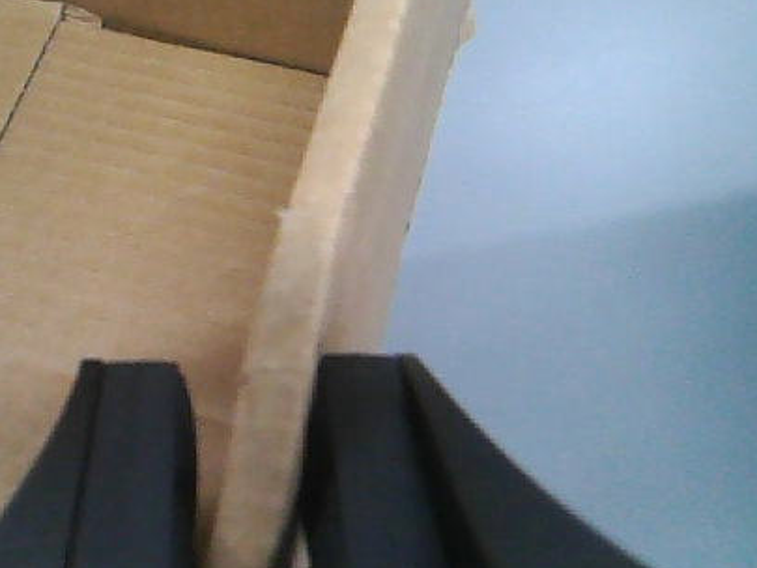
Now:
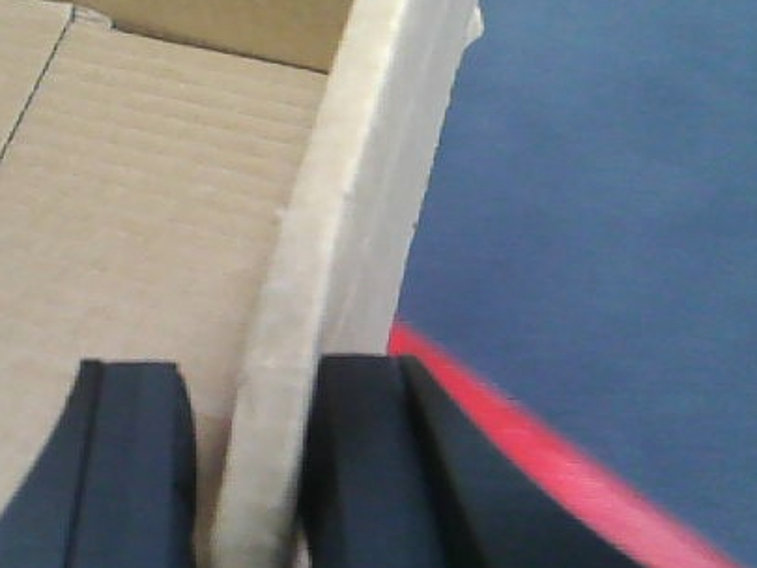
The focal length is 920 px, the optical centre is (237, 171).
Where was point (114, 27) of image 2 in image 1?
[105, 26]
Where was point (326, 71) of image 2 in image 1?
[322, 72]
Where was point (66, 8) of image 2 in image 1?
[56, 7]
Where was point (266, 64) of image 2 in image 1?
[260, 63]
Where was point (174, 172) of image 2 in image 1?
[169, 173]
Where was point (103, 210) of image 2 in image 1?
[97, 211]
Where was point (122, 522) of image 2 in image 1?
on the gripper
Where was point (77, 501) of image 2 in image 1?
on the gripper
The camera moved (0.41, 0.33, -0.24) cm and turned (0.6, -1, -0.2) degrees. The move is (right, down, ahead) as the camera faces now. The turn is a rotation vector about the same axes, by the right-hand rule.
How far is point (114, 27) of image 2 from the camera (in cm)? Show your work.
In image 1: (105, 26)
Lens distortion: small
Corrected for the turn = (105, 26) rotated by (-0.6, 1, 0.2) degrees = (122, 36)
Parallax in y = 36 - 27 = 9 px, too small to triangulate
Depth by eye ~ 36.3 cm
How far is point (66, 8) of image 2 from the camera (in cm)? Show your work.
In image 1: (56, 7)
Lens distortion: small
Corrected for the turn = (56, 7) rotated by (-0.6, 1, 0.2) degrees = (73, 17)
Parallax in y = 17 - 8 = 9 px, too small to triangulate
Depth by eye ~ 36.3 cm
